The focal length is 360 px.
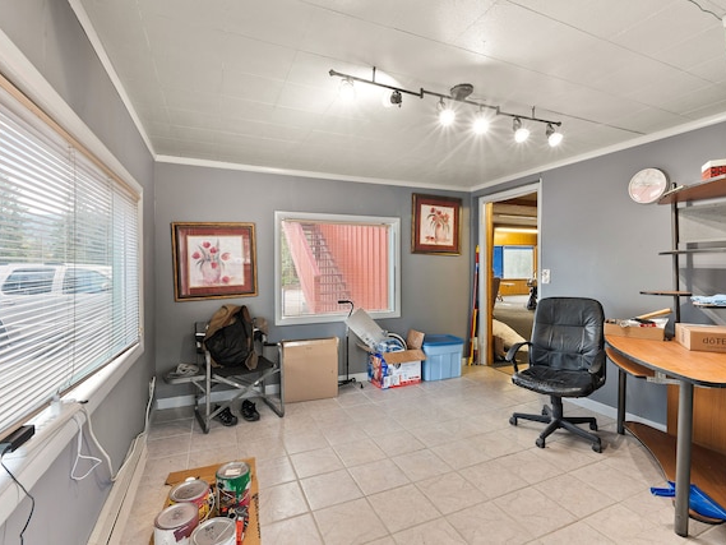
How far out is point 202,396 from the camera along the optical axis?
11.6 feet

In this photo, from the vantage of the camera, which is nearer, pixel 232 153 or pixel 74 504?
pixel 74 504

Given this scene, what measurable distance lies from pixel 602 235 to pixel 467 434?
2173 mm

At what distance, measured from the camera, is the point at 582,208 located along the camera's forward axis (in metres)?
3.38

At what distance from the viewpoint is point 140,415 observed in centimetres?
267

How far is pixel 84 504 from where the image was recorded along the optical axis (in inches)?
60.3

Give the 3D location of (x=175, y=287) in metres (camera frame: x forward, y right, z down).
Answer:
(3.46, -1.79, 0.15)

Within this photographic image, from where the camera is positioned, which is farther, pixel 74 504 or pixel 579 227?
pixel 579 227

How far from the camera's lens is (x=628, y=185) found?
2.99 m

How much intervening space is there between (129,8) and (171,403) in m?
3.20

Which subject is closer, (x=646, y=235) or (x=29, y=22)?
(x=29, y=22)

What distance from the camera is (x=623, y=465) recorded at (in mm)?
2368

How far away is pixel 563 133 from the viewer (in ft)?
9.25

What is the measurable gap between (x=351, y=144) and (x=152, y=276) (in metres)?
2.15

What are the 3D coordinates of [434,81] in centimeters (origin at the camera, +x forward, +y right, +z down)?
(204, 42, -110)

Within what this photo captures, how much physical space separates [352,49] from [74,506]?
2.30 m

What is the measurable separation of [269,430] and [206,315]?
132 cm

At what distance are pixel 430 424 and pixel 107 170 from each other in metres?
2.87

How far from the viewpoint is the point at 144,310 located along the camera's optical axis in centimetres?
289

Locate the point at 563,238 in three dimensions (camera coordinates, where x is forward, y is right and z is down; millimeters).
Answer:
(3571, 2053, -351)

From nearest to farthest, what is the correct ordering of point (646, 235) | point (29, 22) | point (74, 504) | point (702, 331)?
point (29, 22)
point (74, 504)
point (702, 331)
point (646, 235)

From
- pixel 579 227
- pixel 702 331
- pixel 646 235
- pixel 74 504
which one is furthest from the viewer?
pixel 579 227

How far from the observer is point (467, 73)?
6.42 feet
